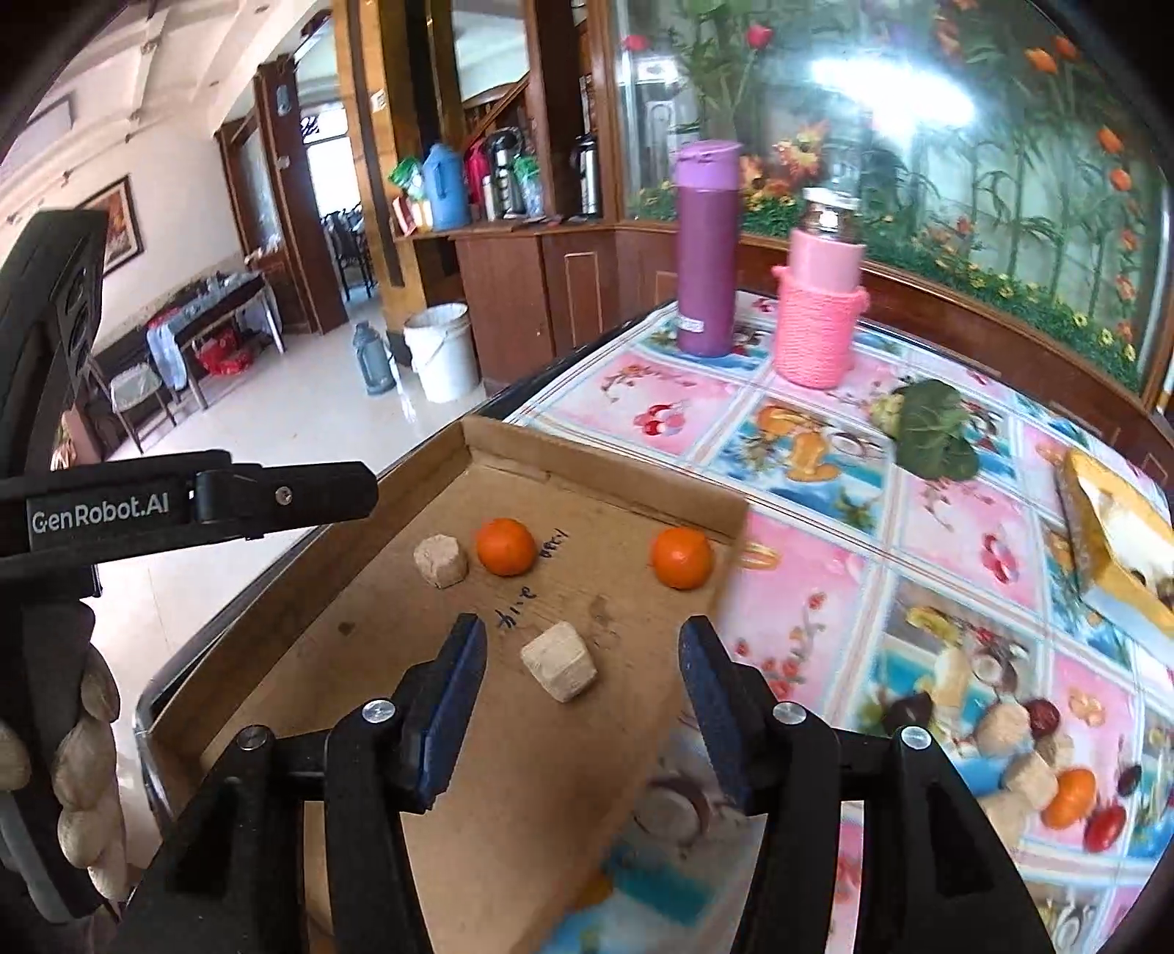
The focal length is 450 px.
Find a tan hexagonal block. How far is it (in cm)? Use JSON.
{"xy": [441, 560], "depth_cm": 23.7}
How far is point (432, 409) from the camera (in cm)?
188.6
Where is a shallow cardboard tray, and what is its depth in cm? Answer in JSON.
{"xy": [610, 485], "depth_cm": 27.1}
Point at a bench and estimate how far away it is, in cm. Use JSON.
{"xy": [954, 529], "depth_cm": 23.8}
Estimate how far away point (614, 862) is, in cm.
13.8
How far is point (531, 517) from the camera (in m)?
0.277
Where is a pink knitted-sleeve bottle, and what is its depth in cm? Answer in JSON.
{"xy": [819, 309], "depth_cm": 32.0}
